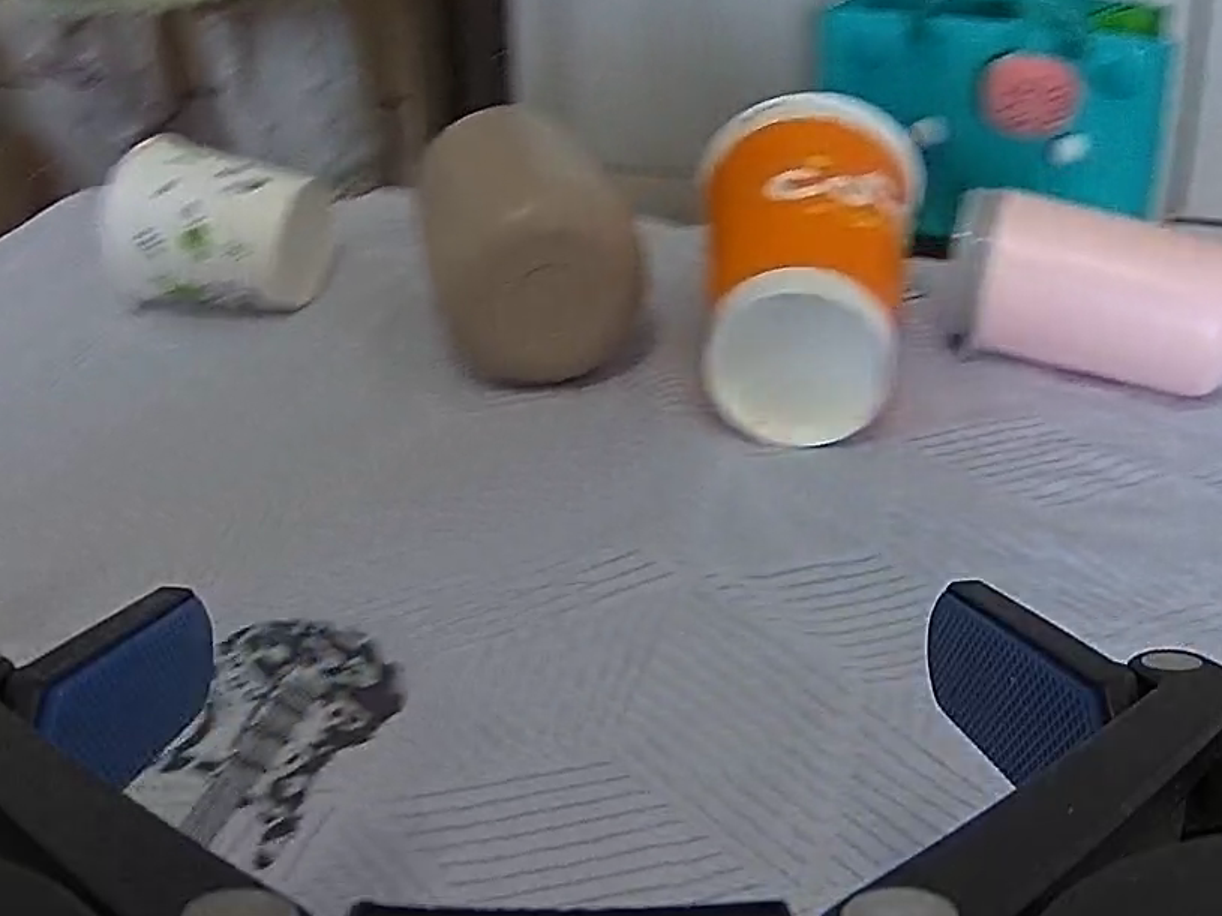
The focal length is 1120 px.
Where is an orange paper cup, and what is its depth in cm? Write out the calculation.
Location: (814, 188)
Endpoints: (709, 270), (904, 270)
Apparent size = 904 − 709 = 195 px
Real size ≈ 6.5 cm
Distance = focal length × real size / apparent size = 1120 × 6.5 / 195 = 37.3 cm
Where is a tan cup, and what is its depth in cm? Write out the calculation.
Location: (531, 236)
Endpoints: (430, 265), (634, 225)
Apparent size = √((634 − 430)² + (265 − 225)²) = 208 px
Real size ≈ 6.9 cm
Distance = focal length × real size / apparent size = 1120 × 6.9 / 208 = 37.2 cm
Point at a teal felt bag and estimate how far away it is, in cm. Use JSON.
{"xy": [1021, 86], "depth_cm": 80.6}
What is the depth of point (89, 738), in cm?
9.5
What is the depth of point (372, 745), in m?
0.24
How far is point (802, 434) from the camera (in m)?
0.35
